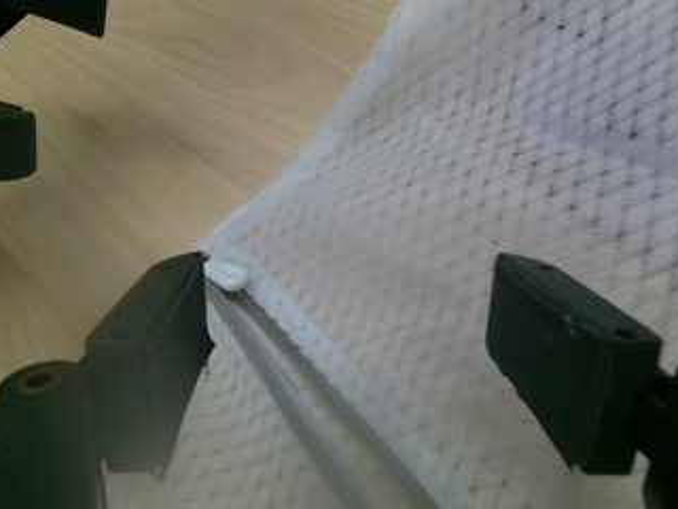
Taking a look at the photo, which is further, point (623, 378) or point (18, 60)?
point (18, 60)

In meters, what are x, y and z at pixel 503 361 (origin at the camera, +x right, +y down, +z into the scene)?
(0.032, 0.021, 0.093)

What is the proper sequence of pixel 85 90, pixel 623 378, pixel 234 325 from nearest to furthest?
pixel 623 378
pixel 234 325
pixel 85 90

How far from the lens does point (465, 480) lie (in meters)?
0.125

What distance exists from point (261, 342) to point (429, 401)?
6.1 cm

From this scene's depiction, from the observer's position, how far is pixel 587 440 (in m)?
0.070

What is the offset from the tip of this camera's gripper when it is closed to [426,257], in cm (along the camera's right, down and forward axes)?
(2.8, -0.5, 4.3)

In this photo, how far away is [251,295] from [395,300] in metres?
0.054

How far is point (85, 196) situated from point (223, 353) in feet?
0.393

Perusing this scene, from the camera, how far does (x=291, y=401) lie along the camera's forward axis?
149 millimetres

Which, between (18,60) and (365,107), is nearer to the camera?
(365,107)

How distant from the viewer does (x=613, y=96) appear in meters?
0.153

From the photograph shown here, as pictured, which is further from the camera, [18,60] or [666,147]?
[18,60]

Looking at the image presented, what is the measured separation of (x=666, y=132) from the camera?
0.143 metres

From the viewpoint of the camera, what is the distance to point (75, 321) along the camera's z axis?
0.618 feet

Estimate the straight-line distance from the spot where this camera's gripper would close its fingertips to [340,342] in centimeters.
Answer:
4.7

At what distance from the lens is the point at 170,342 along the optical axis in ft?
0.251

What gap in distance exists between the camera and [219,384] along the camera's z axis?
0.158 metres

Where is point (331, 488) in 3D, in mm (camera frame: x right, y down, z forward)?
(-2, 68, 134)

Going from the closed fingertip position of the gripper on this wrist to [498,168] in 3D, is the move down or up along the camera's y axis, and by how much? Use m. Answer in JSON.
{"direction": "up", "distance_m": 0.036}

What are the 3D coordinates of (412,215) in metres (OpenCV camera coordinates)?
(0.025, -0.014, 0.164)

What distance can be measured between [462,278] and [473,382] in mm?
32

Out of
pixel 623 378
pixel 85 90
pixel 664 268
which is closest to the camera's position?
pixel 623 378

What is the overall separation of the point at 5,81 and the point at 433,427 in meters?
0.333

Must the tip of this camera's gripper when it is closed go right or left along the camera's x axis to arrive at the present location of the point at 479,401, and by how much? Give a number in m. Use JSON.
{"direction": "right", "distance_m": 0.039}

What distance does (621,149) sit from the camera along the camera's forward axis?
14.9cm

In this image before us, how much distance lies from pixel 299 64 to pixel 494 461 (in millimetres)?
184
